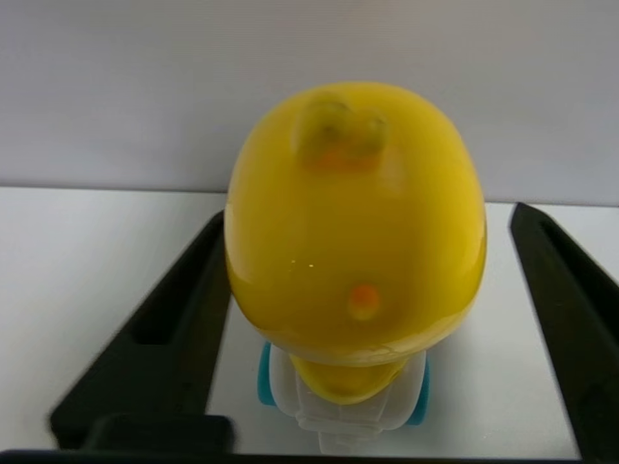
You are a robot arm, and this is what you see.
Which is the closer of the two, the spot at pixel column 540, row 154 or the spot at pixel column 165, row 29?
The spot at pixel column 165, row 29
Give me the depth of the spot at pixel column 358, row 391. A rough figure will do. Say it as you would aloud.
Ten centimetres
Find the depth of the spot at pixel column 269, row 412. A rough figure will do. Say it as you would aloud.
Sixteen centimetres
What's the additional depth of the spot at pixel column 174, row 240 compared with the spot at pixel column 258, row 79? A rough figure will do. Say it as you would aloud.
Six centimetres
I'm checking: the spot at pixel column 160, row 238 further than 30 centimetres from the camera?
No
